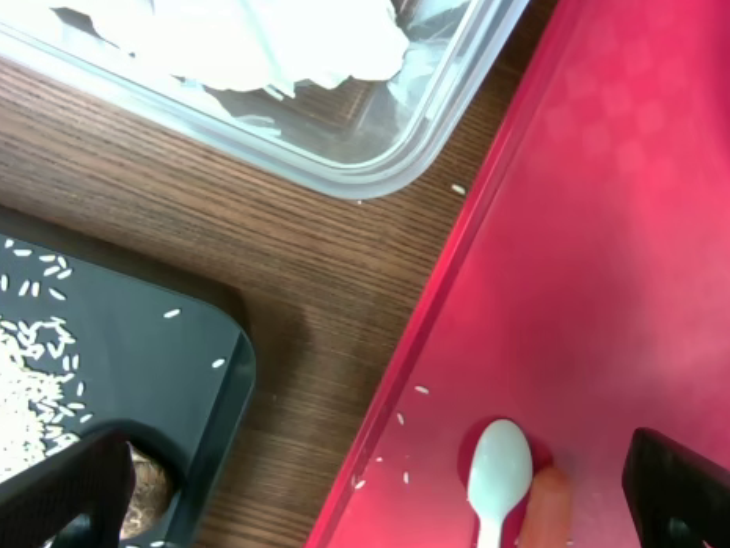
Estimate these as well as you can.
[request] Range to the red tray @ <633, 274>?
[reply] 9.0 in
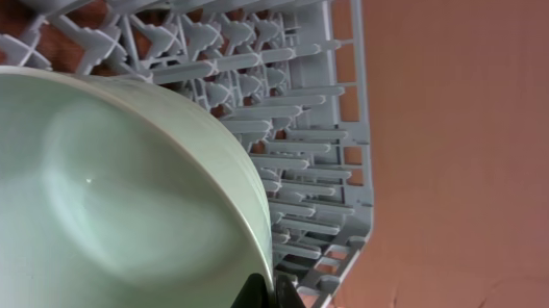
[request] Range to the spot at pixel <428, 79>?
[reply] 17.5 in
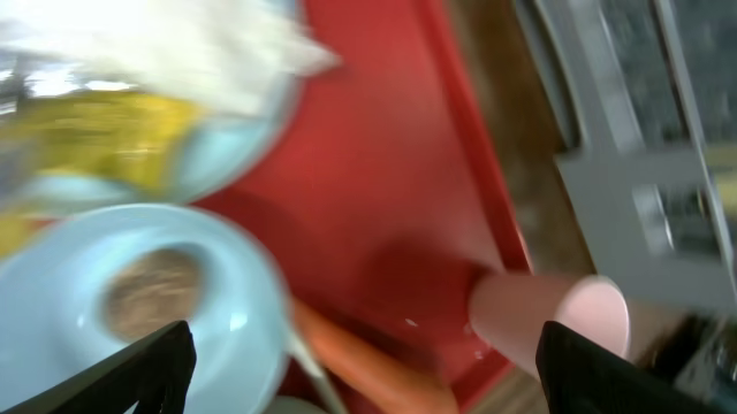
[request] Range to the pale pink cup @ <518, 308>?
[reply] 9.7 in
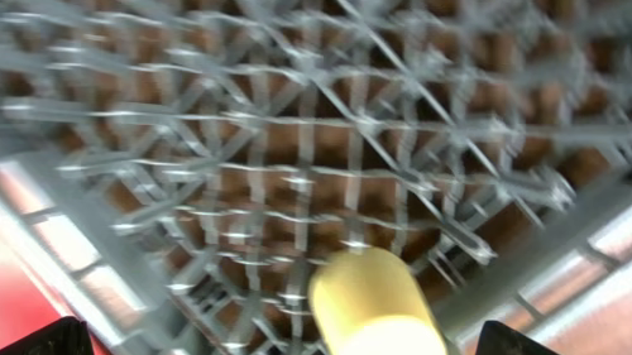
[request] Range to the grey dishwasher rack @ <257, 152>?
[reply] 13.0 in
